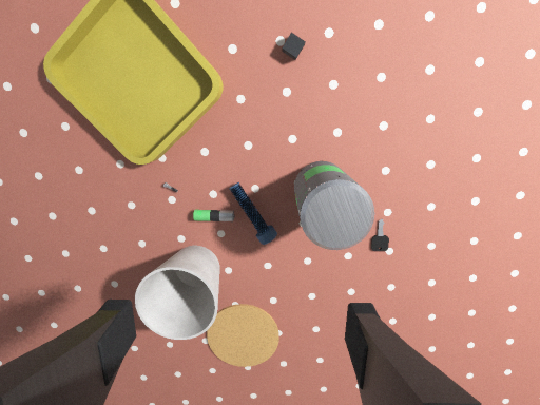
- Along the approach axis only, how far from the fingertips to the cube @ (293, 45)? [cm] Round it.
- roughly 28 cm
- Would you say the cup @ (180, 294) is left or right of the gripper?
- left
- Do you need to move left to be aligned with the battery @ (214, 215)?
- yes
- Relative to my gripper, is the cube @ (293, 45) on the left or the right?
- right
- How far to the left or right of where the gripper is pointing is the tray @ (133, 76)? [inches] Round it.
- 6 in left
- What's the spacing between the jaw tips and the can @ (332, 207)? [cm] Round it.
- roughly 18 cm
